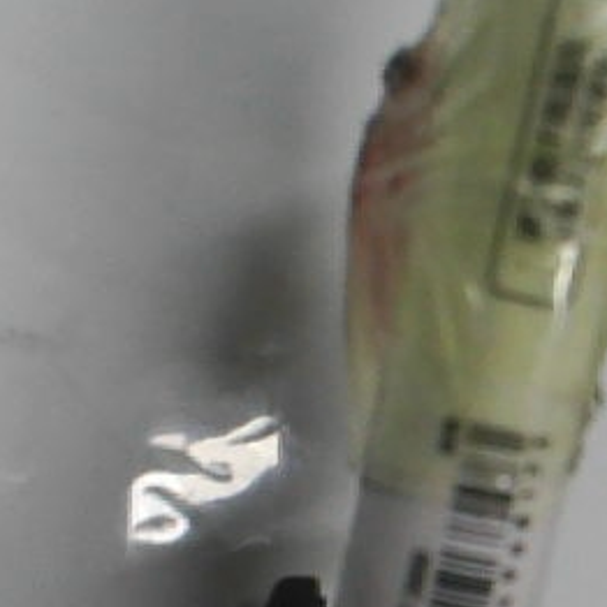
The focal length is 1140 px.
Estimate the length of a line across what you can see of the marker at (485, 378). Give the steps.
Actual size ~ 1.8 cm
Edges: (349, 349), (598, 402)
Size in pixels = sqrt((598 - 349)**2 + (402 - 349)**2) = 255 px
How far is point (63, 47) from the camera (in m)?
0.106
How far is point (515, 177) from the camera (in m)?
0.070
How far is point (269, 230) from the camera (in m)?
0.118
